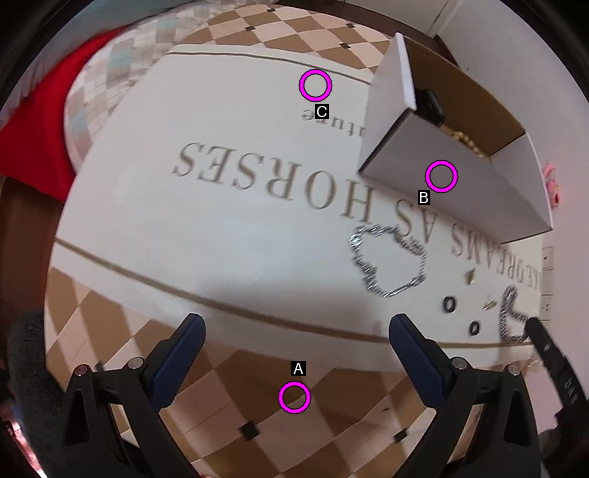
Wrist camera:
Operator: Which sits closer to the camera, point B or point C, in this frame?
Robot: point B
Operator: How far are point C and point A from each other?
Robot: 243 mm
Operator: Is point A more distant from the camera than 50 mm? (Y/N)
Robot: Y
